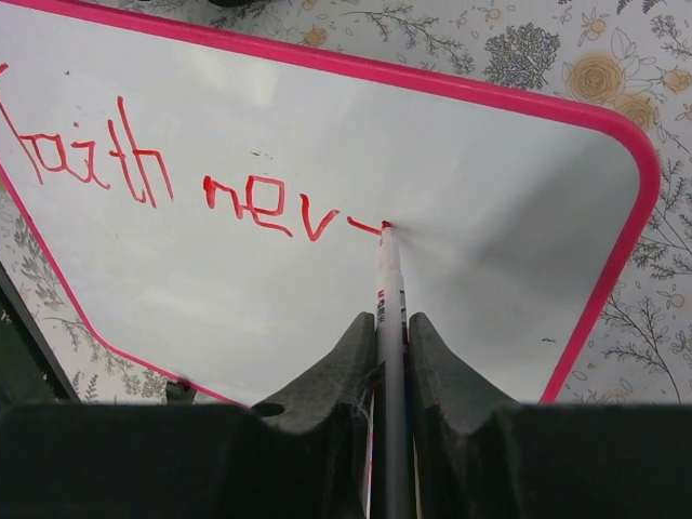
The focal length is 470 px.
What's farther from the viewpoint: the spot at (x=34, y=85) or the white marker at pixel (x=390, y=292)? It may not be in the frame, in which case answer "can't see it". the spot at (x=34, y=85)
